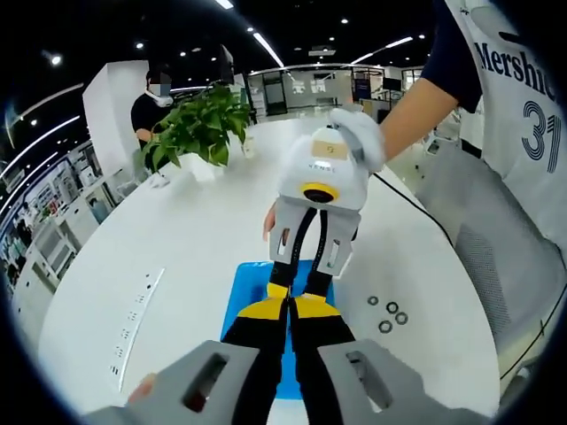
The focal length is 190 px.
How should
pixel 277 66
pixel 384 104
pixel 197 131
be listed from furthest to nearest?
1. pixel 277 66
2. pixel 384 104
3. pixel 197 131

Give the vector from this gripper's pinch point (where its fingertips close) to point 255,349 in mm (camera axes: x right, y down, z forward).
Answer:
(-15, -9, -61)

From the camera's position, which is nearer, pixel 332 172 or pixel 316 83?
pixel 332 172

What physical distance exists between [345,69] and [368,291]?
257.20 inches

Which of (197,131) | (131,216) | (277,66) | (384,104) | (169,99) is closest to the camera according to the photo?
(197,131)

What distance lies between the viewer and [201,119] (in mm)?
455

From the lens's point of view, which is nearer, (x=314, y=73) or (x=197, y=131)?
(x=197, y=131)

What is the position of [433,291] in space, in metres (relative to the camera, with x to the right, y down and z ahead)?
(0.224, 0.118, 0.197)

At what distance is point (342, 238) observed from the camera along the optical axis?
6.62 inches

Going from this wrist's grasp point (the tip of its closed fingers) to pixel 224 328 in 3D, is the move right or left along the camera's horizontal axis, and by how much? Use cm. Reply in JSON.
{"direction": "left", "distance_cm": 7.0}

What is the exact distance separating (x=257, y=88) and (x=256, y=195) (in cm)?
623.5

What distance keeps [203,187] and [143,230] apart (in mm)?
257

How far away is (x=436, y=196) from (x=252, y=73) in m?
6.523

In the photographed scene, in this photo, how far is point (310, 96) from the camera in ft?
16.745

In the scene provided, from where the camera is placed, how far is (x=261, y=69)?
15.345 feet

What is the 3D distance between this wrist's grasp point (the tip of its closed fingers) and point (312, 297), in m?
0.054

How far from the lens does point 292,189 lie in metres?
0.144

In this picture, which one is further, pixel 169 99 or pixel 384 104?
pixel 384 104

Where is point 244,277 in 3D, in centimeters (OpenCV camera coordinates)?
(-5.5, 8.6, 23.8)

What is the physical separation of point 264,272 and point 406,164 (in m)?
2.716

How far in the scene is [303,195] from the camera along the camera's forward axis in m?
0.144

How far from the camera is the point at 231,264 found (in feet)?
1.016

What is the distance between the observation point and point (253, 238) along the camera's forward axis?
35.8cm

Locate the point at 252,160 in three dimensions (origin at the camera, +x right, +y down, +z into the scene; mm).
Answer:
(-133, -217, 734)

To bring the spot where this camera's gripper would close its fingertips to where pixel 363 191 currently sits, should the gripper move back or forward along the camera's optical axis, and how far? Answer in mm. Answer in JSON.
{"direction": "forward", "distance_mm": 23}

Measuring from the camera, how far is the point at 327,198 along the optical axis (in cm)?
13.6

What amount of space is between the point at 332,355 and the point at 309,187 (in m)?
0.105
